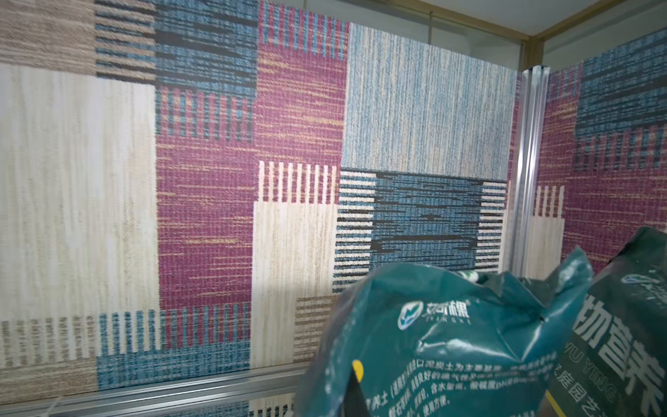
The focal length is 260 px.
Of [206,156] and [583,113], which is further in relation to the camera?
[583,113]

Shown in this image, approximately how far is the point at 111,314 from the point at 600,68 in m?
0.881

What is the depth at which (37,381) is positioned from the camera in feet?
1.168

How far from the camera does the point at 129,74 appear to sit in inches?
13.99

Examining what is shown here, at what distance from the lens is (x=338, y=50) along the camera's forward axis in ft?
1.441

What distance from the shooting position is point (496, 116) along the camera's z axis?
0.566 m

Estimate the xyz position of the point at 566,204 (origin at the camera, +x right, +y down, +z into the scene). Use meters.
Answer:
(0.452, -0.006, 0.517)

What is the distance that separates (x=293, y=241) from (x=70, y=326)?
0.327 metres

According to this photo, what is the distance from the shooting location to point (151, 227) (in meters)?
0.380

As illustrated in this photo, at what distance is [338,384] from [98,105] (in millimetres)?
449

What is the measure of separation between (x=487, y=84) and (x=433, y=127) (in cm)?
15.7

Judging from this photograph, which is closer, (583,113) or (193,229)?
(193,229)

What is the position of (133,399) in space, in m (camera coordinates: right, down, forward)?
(-0.292, 0.260, 0.374)

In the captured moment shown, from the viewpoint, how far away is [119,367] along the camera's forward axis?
1.267ft

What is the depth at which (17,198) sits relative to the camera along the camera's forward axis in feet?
1.087

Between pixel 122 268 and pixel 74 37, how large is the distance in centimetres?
28.4

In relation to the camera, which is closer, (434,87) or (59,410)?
(59,410)

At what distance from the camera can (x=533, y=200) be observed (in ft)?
1.893

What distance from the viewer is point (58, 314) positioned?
35.6 cm

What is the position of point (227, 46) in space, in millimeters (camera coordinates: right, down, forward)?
(-153, -217, 388)

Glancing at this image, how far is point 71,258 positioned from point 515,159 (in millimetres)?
809
